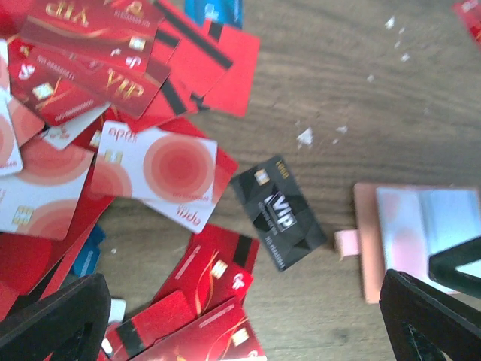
- Looking at this shot, are the fingertips on the right side of the red credit card at <86, 28>? Return a boolean.
= true
- Assuming the fingertips can cover 300 mm in a straight line, is the red VIP card at <125, 340> too far for them to reach? Return a boolean.
= false
- Can you tell me which way the gripper should slide sideways to avoid the pink-white card at <154, 165>?
= right
